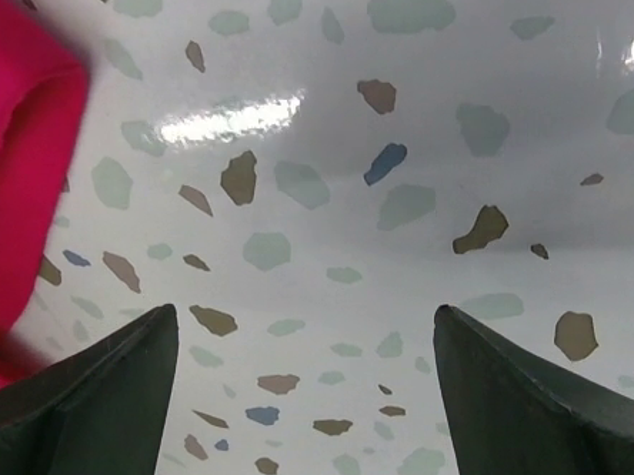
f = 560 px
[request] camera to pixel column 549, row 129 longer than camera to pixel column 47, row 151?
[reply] no
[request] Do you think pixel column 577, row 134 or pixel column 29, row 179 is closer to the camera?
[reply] pixel column 577, row 134
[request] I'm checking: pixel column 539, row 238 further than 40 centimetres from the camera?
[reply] no
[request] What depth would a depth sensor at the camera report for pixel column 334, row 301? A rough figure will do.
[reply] 19 centimetres
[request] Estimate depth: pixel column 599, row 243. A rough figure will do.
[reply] 15 centimetres
